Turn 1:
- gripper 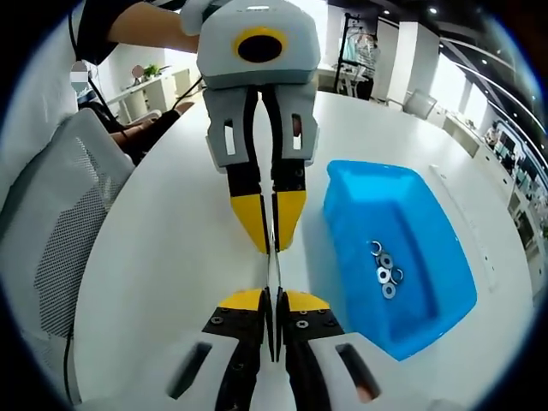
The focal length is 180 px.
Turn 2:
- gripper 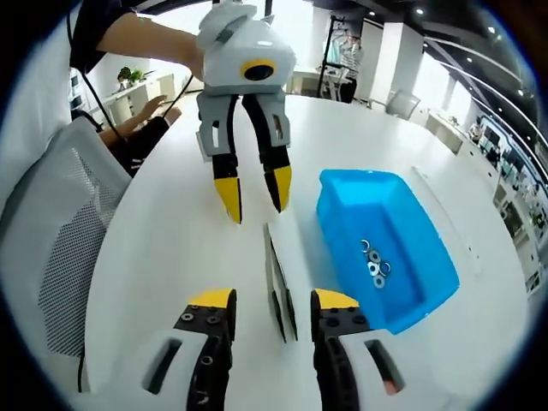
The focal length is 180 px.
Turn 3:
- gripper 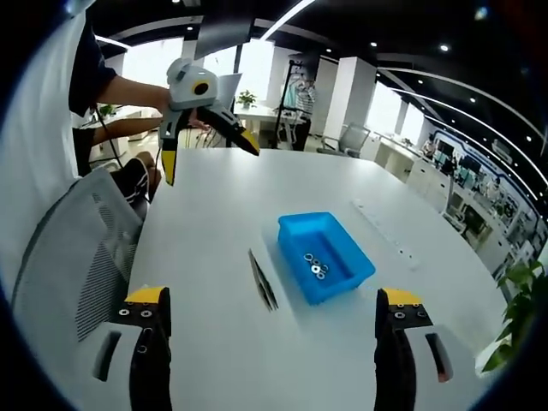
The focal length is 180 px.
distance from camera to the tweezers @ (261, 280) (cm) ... 28
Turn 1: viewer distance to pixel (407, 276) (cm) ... 13
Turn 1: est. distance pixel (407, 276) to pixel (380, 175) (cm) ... 11
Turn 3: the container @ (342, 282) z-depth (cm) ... 23
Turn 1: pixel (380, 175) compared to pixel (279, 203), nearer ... pixel (279, 203)
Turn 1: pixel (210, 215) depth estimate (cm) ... 18
